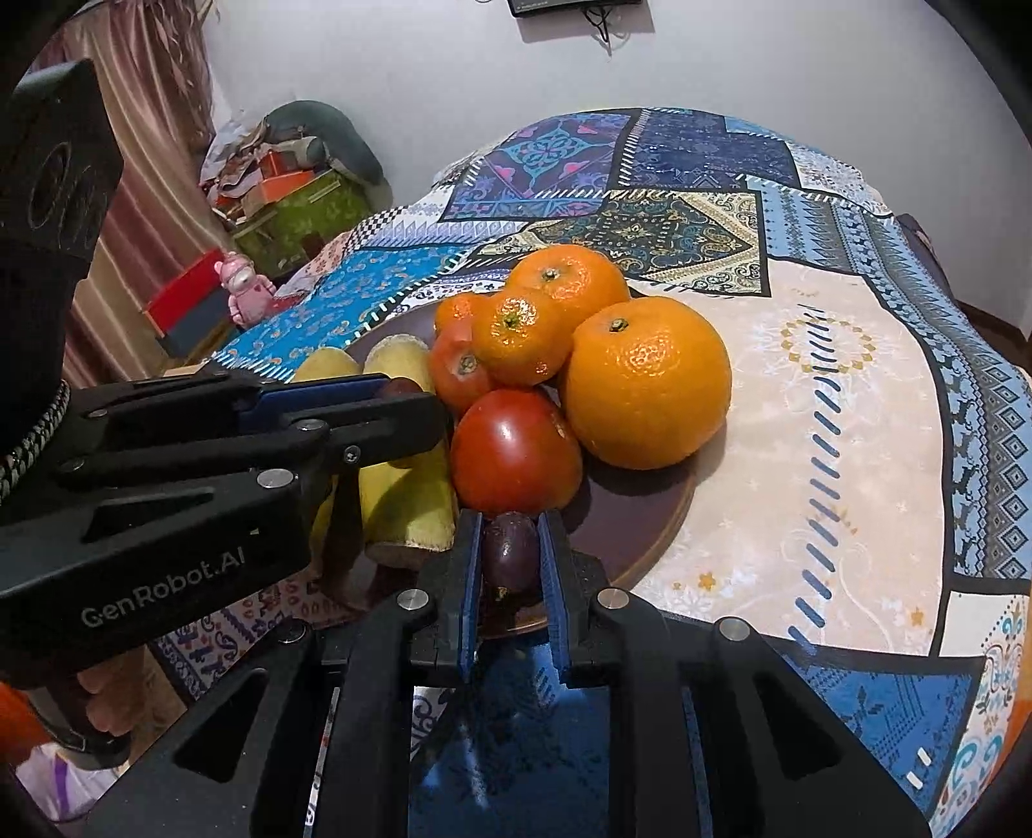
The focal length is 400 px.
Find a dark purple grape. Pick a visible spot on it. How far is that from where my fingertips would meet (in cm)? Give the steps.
Where the fingertips would meet: at (508, 538), depth ≈ 12.9 cm
Dark purple grape: at (510, 554), depth ≈ 10.8 cm
Forward = object depth − fingertip depth = 10.8 − 12.9 = -2.1 cm
Right of the fingertips ≈ 0.0 cm
Down from the fingertips ≈ -0.1 cm
Straight-line distance = √(forward² + right² + down²) = √((-2.1)² + 0.0² + (-0.1)²) = 2.1 cm
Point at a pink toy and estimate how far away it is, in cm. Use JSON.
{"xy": [249, 289], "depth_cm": 79.1}
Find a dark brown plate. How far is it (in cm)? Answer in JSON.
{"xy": [625, 516], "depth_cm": 13.8}
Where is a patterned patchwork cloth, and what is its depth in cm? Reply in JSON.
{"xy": [836, 501], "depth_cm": 11.0}
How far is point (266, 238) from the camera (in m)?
1.200
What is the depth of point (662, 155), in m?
0.349
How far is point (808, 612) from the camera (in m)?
0.094
